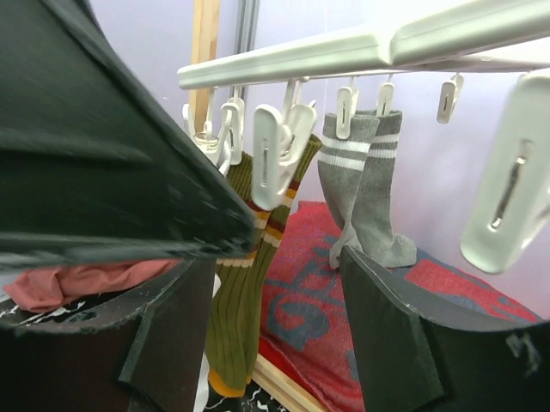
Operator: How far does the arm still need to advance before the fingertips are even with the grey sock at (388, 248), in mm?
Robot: Approximately 180 millimeters
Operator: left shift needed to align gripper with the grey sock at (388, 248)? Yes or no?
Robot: No
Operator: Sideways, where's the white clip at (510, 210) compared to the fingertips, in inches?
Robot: 2.4 inches right
